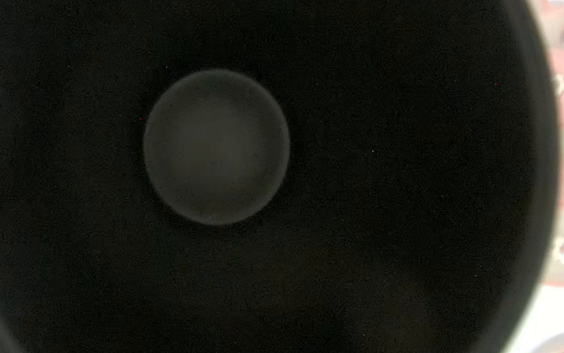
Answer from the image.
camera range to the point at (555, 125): 2.3 in
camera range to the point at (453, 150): 2.9 in
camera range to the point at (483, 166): 2.6 in
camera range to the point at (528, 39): 2.3 in
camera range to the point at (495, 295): 2.4 in
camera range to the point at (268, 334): 3.3 in
